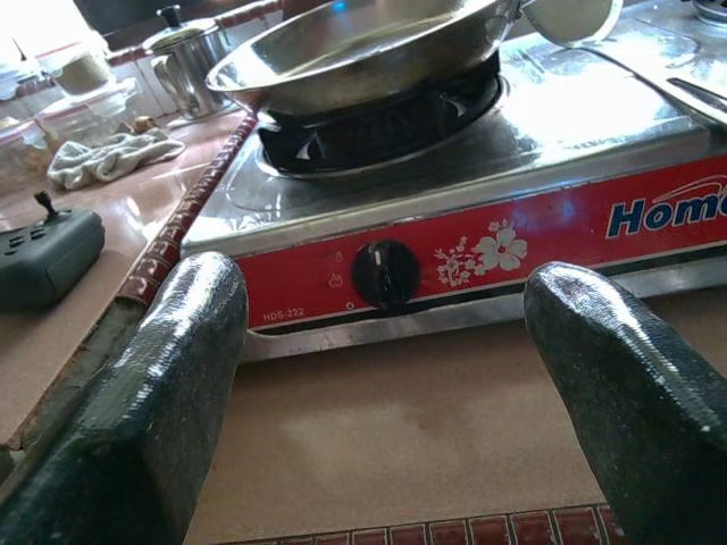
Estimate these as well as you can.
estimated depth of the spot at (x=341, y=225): 27cm
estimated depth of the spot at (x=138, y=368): 6cm
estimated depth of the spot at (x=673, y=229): 25cm
